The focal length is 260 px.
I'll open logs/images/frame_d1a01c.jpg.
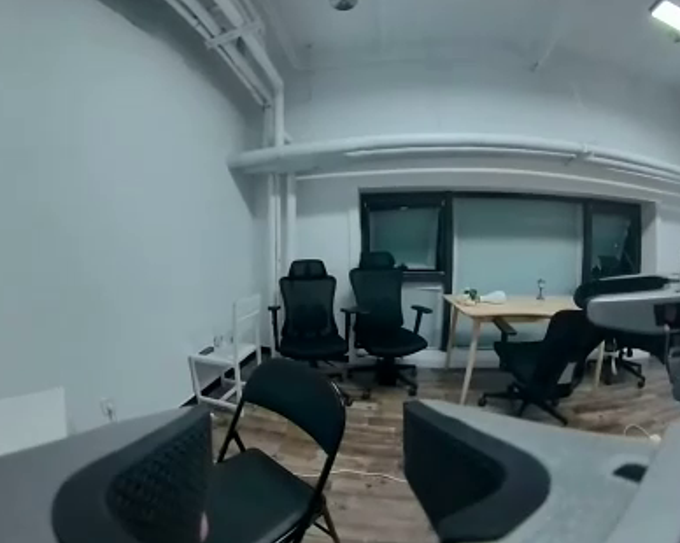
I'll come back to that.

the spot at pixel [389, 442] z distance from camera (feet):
4.9
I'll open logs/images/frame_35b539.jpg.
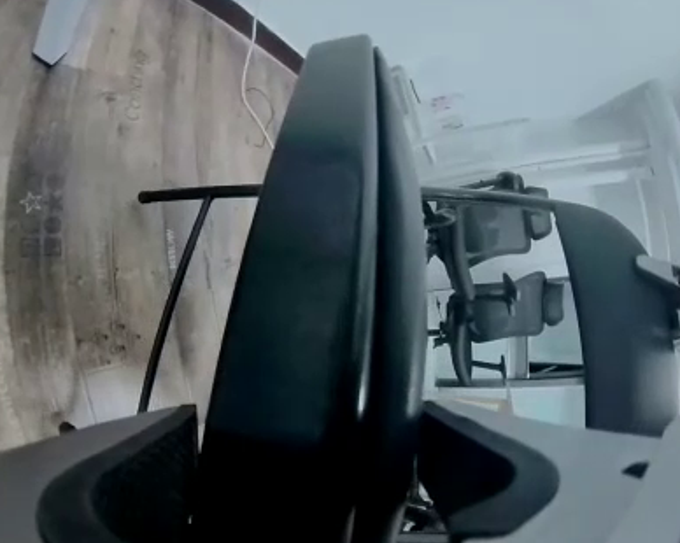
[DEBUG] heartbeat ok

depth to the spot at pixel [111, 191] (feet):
1.3
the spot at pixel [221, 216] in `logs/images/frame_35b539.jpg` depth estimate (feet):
2.1
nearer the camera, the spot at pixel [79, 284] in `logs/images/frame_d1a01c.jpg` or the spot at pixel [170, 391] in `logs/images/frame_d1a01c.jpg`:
spot at pixel [79, 284] in `logs/images/frame_d1a01c.jpg`
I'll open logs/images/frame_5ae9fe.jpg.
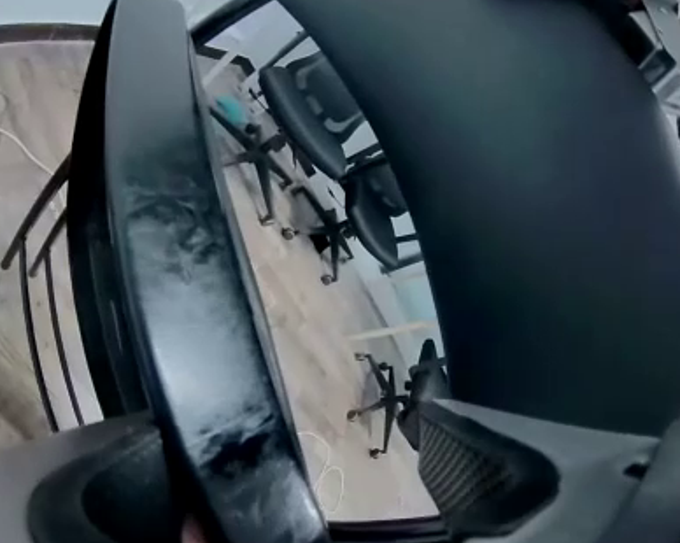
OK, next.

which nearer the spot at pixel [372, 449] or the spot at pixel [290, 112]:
spot at pixel [290, 112]
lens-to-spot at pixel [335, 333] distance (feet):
5.3
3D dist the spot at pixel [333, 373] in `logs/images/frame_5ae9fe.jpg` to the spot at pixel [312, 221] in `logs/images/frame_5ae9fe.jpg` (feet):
3.3
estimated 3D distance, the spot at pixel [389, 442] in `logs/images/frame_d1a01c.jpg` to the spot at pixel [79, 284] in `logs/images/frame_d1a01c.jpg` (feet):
6.5
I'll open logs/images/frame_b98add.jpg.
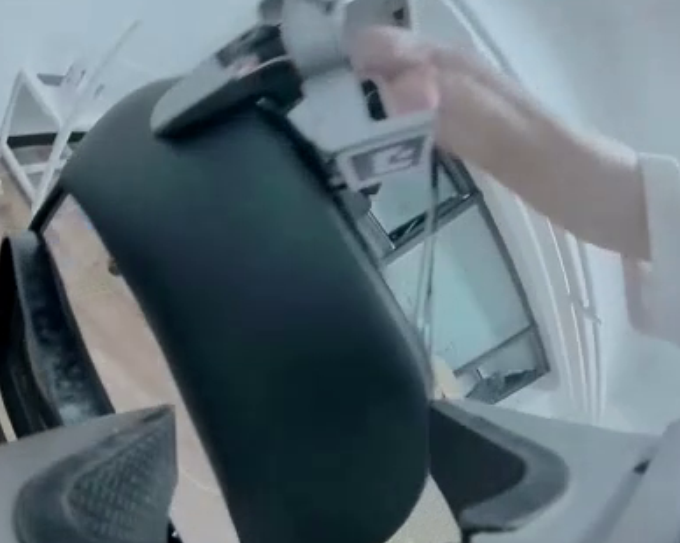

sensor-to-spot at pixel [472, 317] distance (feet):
9.0
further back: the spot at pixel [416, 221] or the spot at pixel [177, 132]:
spot at pixel [416, 221]
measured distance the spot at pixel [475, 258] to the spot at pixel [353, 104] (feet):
8.8
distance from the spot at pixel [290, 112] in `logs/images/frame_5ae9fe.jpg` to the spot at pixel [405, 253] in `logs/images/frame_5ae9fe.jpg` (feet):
5.8
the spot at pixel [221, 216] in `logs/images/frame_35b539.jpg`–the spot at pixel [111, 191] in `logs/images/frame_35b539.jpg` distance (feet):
0.9
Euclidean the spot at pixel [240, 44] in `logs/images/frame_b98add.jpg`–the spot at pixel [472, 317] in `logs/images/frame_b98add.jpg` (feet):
10.1
